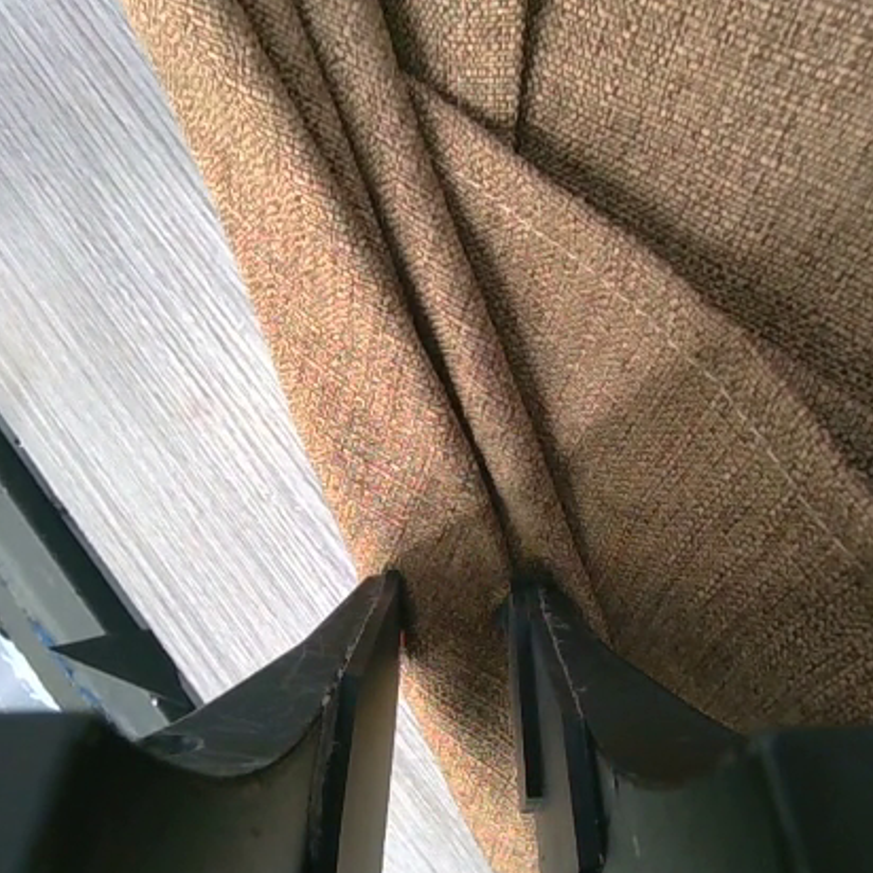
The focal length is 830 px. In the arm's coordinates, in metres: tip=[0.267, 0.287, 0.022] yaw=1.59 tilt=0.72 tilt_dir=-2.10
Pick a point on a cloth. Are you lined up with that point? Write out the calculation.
Cloth: pixel (721, 312)
Where the gripper would land if lowered vertically: (462, 601)
Offset right in the picture ≈ 0.038 m
Offset up in the picture ≈ 0.060 m
Picture right, in the arm's axes = (cos(yaw), sin(yaw)) = (cos(1.59), sin(1.59)) = (-0.019, 1.000)
Picture up, in the arm's axes = (-sin(yaw), cos(yaw)) = (-1.000, -0.019)
Move = offset right × picture right + offset up × picture up = 0.038 × (-0.019, 1.000) + 0.060 × (-1.000, -0.019) = (-0.061, 0.037) m
Goal = tip + move = (0.267, 0.287) + (-0.061, 0.037) = (0.206, 0.324) m
Distance to move = √((-0.061)² + 0.037²) = 0.071 m
Lined up (within 0.02 m)? 0.071 ≥ 0.02, so no
